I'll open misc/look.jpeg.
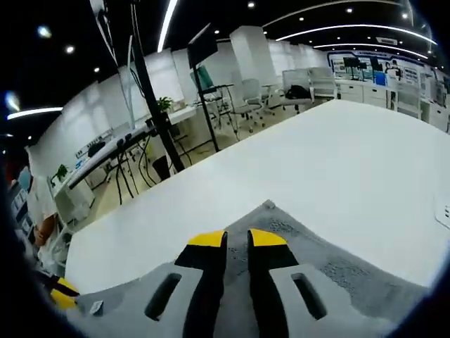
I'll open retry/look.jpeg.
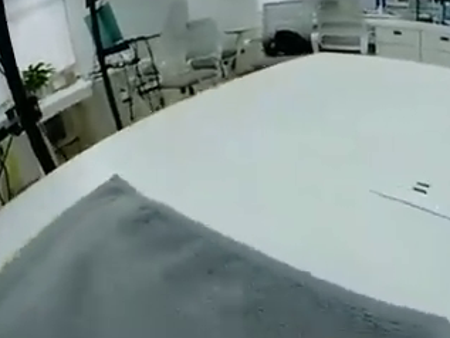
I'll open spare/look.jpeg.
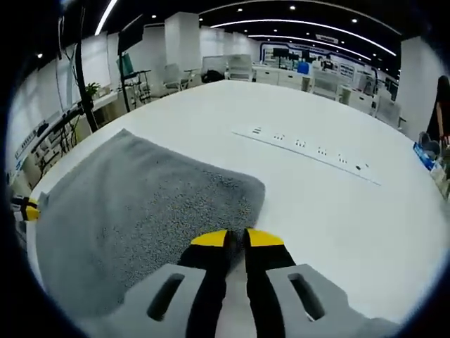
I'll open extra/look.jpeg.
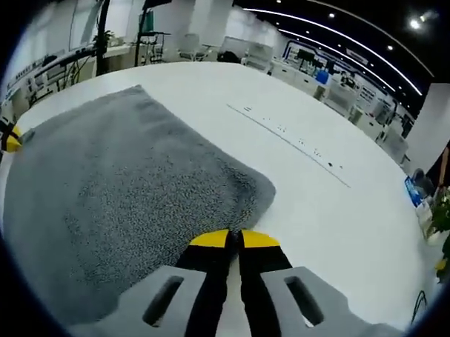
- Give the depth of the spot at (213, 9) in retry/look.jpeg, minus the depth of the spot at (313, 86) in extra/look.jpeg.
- 1725 mm
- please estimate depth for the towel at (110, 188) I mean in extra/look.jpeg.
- 119 mm
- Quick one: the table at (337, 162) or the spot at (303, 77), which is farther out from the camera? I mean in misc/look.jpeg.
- the spot at (303, 77)
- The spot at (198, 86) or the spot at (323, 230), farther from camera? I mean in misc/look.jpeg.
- the spot at (198, 86)
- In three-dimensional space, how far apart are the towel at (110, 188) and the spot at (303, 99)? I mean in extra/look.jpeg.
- 667 mm
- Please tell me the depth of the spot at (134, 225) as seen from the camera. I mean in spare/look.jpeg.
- 116 mm
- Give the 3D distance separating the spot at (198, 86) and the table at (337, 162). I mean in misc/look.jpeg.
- 1488 mm
